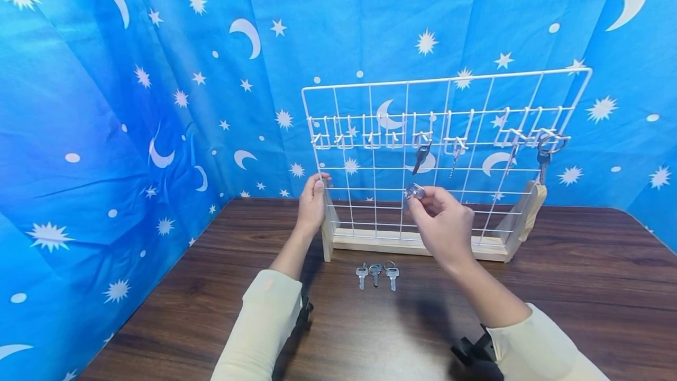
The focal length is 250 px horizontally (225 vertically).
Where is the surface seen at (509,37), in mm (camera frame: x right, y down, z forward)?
(305, -296, 442)

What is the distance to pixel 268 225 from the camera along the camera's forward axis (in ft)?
2.208

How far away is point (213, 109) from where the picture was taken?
0.636 m

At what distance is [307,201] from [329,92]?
11.16 inches

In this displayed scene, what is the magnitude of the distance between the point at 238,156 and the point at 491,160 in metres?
0.635

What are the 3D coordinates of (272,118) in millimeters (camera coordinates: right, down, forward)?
(-148, -190, 603)

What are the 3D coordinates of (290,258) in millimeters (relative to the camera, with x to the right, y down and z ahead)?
(-68, 119, 395)

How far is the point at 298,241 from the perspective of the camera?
0.416 m

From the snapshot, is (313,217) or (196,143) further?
(196,143)

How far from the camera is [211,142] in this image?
0.678 metres

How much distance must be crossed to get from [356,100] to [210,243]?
0.522 metres

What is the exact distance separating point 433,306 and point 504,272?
15.9 cm

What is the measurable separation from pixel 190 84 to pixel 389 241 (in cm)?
60.6

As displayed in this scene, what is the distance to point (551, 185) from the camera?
584mm

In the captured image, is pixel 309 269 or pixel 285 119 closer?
pixel 309 269

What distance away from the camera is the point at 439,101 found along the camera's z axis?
52.6 centimetres

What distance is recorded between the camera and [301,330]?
0.425 metres

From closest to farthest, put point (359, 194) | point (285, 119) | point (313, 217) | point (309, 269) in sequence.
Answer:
point (313, 217) < point (309, 269) < point (285, 119) < point (359, 194)

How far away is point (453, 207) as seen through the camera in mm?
301

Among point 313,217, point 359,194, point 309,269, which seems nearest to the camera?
point 313,217

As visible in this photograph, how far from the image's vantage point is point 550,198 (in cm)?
59.6

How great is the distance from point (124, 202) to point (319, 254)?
0.376 m

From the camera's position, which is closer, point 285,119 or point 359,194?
point 285,119
